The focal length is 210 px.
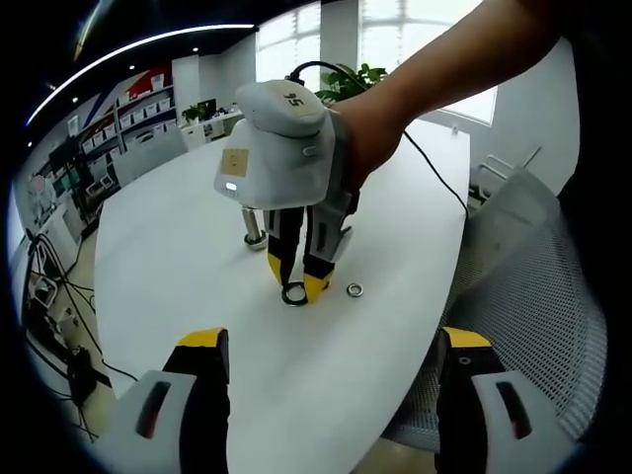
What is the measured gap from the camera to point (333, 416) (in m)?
0.134

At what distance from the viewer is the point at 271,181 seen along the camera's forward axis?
0.103 metres

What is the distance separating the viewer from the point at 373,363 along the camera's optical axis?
0.174 m

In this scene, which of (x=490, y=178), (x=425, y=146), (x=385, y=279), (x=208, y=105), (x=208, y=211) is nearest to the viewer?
(x=385, y=279)

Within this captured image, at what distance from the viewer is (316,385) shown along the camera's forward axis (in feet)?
0.517

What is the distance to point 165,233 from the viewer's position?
1.076ft

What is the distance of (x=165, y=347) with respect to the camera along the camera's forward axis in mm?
166

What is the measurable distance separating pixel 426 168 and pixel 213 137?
3.554 metres

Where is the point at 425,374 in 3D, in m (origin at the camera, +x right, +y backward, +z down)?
(0.098, -0.160, 0.131)

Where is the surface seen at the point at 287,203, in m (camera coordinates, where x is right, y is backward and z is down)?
(-0.021, -0.114, -0.021)

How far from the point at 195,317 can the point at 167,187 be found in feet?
1.755

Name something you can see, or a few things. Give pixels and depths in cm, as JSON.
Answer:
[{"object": "small washer", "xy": [355, 290], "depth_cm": 24.2}, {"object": "upright large bolt", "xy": [255, 231], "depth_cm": 27.8}]

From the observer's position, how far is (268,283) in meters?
0.249

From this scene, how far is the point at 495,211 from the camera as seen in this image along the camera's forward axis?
0.293 metres

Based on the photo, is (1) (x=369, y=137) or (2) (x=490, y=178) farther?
(2) (x=490, y=178)

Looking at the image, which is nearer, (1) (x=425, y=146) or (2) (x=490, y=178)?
(1) (x=425, y=146)

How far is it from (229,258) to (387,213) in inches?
10.91

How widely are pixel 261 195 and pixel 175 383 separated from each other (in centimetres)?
9.9
